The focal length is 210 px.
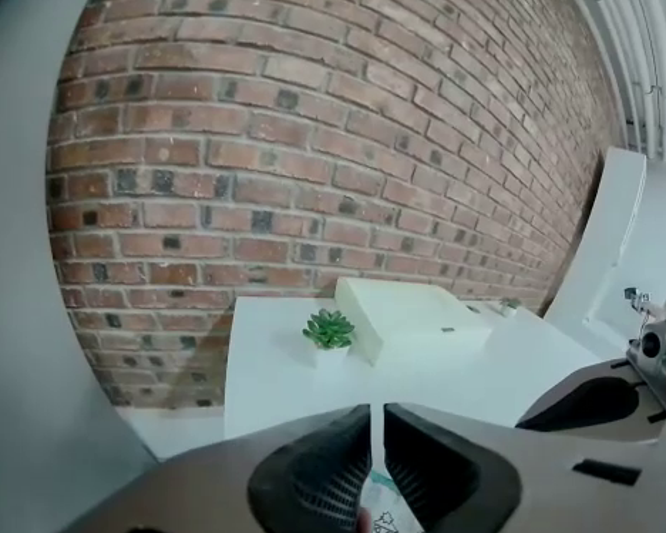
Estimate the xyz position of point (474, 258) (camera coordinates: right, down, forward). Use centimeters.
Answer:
(49.9, -4.2, 66.7)

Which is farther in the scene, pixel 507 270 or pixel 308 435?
pixel 507 270

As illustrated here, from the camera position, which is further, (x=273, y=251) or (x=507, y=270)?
(x=507, y=270)

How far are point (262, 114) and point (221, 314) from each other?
0.426m

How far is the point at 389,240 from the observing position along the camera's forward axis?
545 millimetres

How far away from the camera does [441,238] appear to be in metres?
0.593

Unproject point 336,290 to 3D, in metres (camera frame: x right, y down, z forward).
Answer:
(0.008, 0.058, 0.533)

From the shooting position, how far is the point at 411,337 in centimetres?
33.2

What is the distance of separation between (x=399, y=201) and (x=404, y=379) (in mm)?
408

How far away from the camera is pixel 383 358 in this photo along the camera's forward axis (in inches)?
12.82

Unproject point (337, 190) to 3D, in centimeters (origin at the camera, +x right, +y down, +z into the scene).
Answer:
(0.8, -16.6, 46.7)

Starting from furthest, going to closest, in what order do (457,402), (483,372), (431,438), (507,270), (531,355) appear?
(507,270)
(531,355)
(483,372)
(457,402)
(431,438)

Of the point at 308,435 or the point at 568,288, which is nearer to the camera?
the point at 308,435

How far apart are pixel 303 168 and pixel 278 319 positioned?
0.306 metres

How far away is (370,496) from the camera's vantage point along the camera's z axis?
0.423 feet

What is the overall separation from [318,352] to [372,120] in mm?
470

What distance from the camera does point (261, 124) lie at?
381mm

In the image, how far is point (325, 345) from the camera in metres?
0.294

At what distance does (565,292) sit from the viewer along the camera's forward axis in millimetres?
885

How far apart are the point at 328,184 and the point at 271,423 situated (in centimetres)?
43.4

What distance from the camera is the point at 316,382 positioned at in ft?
0.941

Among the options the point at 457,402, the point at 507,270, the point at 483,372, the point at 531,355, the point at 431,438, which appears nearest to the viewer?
the point at 431,438

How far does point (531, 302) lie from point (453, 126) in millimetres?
1190
